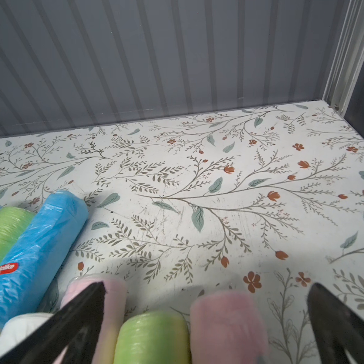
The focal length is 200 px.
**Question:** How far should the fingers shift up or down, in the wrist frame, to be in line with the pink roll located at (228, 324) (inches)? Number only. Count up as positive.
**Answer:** -1.9

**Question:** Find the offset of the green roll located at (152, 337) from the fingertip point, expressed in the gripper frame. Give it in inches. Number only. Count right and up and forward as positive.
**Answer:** [-1.4, -2.3, 0.5]

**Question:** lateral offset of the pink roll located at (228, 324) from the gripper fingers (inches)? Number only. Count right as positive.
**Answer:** 0.5

